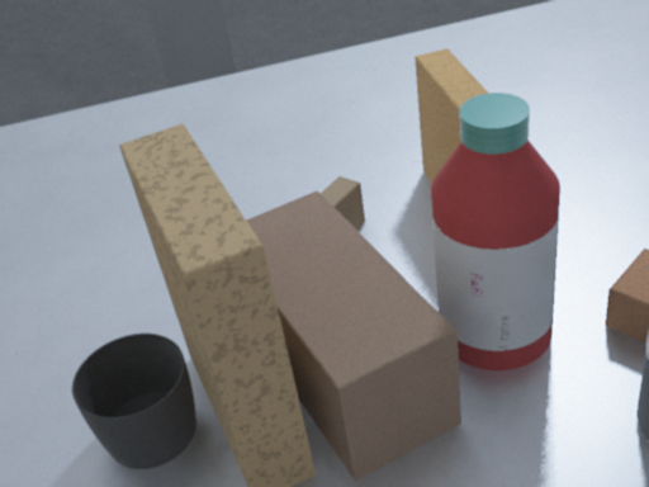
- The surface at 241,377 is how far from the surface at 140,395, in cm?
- Approx. 12.3 cm
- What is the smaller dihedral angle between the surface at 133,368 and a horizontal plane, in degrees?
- Approx. 85 degrees
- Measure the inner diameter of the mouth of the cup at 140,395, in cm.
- Approx. 5.2 cm
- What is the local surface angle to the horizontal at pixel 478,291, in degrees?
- Approx. 90 degrees
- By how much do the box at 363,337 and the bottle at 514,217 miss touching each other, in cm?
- Approx. 2.2 cm
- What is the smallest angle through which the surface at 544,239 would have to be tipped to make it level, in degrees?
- Approx. 90 degrees
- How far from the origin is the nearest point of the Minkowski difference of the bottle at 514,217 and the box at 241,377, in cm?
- Approx. 9.3 cm
